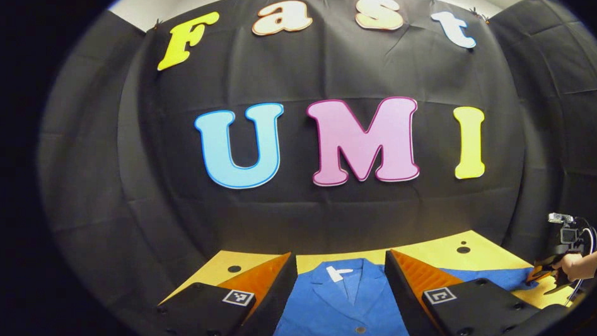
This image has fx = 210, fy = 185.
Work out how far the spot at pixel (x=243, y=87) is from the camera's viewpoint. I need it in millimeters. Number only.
635
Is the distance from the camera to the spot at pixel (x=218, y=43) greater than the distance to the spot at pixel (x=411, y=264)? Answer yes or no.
Yes.
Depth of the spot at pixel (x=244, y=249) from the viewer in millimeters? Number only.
769
